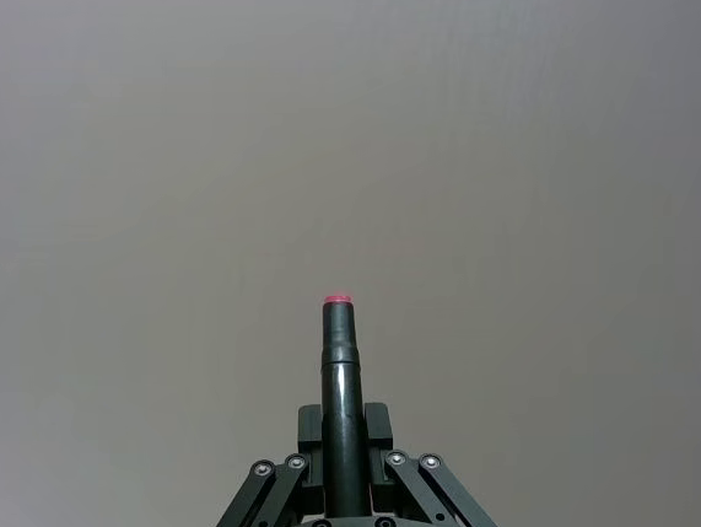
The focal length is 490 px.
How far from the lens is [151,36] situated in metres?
0.329

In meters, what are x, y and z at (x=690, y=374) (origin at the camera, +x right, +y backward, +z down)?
(0.156, -0.226, 0.051)

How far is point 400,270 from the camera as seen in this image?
0.270m

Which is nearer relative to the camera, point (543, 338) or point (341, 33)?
point (543, 338)

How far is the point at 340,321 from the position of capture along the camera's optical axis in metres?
0.170

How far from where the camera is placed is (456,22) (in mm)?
265

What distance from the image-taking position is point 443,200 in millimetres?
264

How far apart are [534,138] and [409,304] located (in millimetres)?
107

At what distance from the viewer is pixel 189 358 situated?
1.019ft

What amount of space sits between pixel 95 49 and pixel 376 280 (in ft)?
0.878

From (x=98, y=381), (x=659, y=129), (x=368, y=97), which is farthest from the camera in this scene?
(x=98, y=381)

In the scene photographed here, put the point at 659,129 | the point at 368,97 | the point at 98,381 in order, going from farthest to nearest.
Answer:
the point at 98,381
the point at 368,97
the point at 659,129

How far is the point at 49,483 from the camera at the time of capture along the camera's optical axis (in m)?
0.344

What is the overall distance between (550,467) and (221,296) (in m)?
0.209

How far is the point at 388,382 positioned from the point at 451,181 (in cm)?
11.6

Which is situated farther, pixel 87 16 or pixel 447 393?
pixel 87 16

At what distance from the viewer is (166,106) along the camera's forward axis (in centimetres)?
32.3

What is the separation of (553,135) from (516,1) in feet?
0.240

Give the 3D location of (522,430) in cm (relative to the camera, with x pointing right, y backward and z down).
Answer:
(8.8, -24.7, 8.5)

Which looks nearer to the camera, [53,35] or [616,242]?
[616,242]

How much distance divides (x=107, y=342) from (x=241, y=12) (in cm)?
23.9

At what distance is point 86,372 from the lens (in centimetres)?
33.7

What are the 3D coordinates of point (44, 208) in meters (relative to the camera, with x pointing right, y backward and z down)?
(-0.231, -0.354, -0.042)
